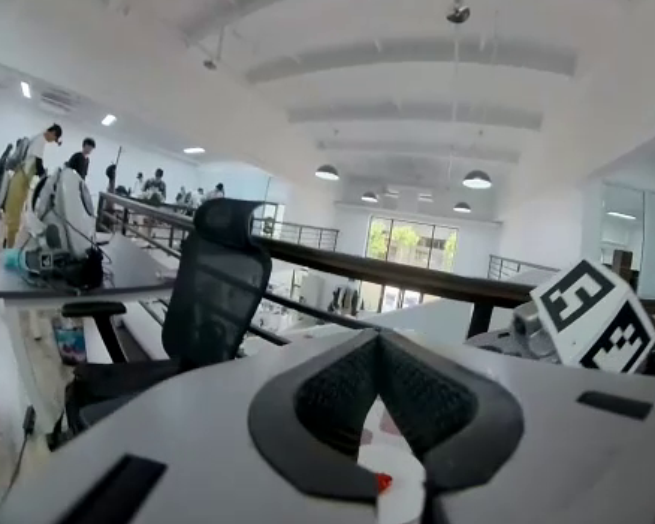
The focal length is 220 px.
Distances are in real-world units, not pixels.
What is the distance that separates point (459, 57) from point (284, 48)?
2803 millimetres

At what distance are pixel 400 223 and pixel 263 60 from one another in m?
4.890

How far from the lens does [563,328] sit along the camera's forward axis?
0.114 meters

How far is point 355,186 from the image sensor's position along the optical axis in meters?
6.147

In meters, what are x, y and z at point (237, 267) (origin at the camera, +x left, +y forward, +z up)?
(0.282, 0.712, -0.020)

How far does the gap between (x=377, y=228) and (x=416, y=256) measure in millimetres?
1307

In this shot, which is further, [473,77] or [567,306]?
[473,77]

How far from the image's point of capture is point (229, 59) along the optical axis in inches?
125.07

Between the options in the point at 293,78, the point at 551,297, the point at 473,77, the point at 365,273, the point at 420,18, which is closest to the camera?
the point at 551,297

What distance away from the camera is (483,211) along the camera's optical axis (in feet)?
16.531

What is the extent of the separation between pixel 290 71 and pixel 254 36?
87.5cm

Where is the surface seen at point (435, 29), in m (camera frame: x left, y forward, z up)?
(-1.232, 1.714, 2.927)

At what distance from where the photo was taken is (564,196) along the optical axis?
2275 mm

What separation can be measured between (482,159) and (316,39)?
435.4 centimetres

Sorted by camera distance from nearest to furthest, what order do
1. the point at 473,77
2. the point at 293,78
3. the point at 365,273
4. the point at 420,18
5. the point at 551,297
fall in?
the point at 551,297, the point at 365,273, the point at 420,18, the point at 473,77, the point at 293,78

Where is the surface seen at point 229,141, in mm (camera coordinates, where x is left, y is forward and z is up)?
(2059, 4107, 2314)

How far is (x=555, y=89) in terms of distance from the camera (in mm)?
1678

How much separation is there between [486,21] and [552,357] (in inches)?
135.90

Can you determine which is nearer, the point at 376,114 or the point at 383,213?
the point at 376,114

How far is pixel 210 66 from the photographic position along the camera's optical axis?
2.305 m

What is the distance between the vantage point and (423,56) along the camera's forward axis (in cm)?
218.8

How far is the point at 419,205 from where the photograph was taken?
5.561 metres

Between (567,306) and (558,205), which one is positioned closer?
(567,306)
